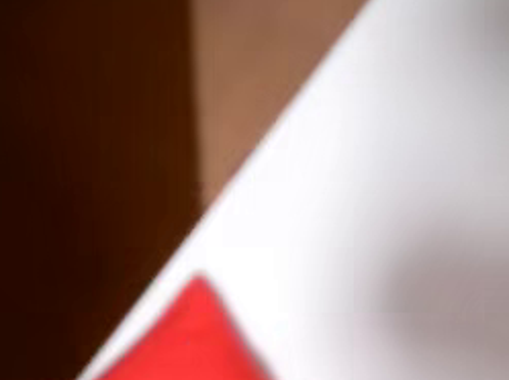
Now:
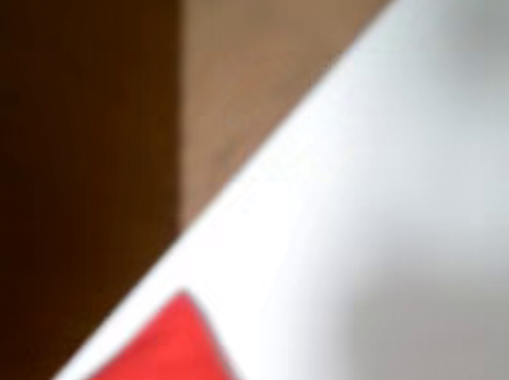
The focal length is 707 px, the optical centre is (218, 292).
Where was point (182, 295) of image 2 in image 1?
[199, 276]
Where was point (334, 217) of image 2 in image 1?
[320, 200]
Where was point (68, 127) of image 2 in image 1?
[93, 151]
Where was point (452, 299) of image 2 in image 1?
[424, 261]
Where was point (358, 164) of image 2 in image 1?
[337, 154]
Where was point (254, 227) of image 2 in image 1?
[254, 215]
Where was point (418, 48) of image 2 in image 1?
[380, 53]
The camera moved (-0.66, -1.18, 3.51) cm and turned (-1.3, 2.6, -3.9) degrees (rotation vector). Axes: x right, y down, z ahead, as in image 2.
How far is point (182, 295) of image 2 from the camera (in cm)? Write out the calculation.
Same point in image 1: (199, 276)
Lens distortion: small
Corrected for the turn = (199, 276) rotated by (1.3, -2.6, 3.9) degrees = (169, 258)
Disparity in y = 258 − 295 = -37 px
Pixels from centre = 258 − 292 = -34 px
Depth = (focal length × move down − pixels from centre × move ahead) / disparity = (707 × (-1.18) − (-34) × 3.51) / (-37) = (-834.26 − (-119.34)) / (-37) = -714.92 / (-37) = 19.3 cm
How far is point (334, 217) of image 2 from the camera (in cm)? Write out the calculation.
Same point in image 1: (320, 200)
Lens distortion: small
Corrected for the turn = (320, 200) rotated by (1.3, -2.6, 3.9) degrees = (294, 190)
Disparity in x = 294 − 334 = -40 px
Pixels from centre = 294 − 218 = 76 px
Depth = (focal length × move right − pixels from centre × move ahead) / disparity = (707 × (-0.66) − 76 × 3.51) / (-40) = (-466.62 − 266.76) / (-40) = -733.38 / (-40) = 18.3 cm
